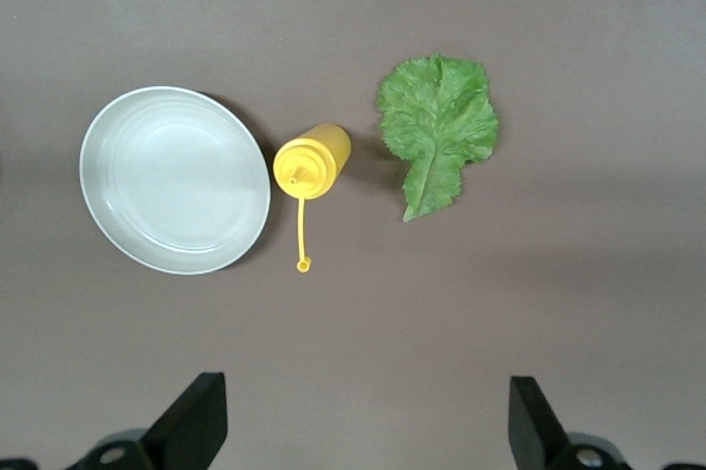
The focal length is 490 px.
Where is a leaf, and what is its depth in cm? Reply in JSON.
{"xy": [441, 120], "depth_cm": 47.8}
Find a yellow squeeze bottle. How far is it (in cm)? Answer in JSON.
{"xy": [307, 165], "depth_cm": 35.7}
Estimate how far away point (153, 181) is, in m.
0.515
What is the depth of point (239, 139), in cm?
49.4
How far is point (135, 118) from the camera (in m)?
0.490
